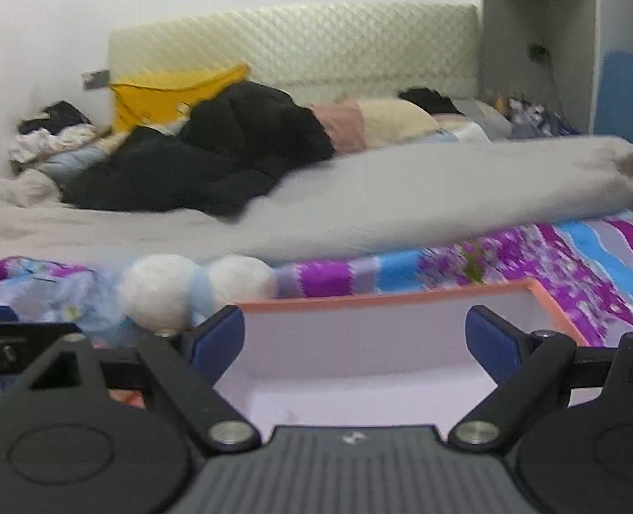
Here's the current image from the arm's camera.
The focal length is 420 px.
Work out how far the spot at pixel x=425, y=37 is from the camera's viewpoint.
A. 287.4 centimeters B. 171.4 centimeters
B
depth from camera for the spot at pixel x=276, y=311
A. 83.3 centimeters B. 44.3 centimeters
B
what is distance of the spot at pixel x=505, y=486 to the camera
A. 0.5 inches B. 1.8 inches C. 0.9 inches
B
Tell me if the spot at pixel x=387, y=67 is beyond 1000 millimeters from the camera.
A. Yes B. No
A
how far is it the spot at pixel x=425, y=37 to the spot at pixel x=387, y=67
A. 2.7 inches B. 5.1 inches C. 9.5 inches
C
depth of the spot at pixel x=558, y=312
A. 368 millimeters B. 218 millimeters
A
